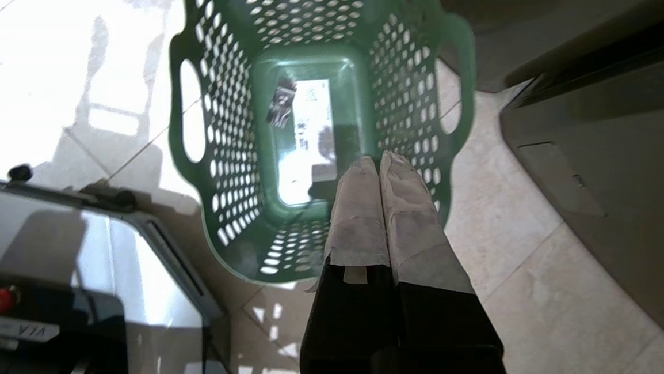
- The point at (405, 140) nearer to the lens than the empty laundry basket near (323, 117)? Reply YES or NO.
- YES
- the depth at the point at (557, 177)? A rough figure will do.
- 64 centimeters
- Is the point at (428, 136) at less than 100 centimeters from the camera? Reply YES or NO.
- YES
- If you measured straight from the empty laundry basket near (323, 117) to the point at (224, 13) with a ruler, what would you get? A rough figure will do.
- 27 centimeters
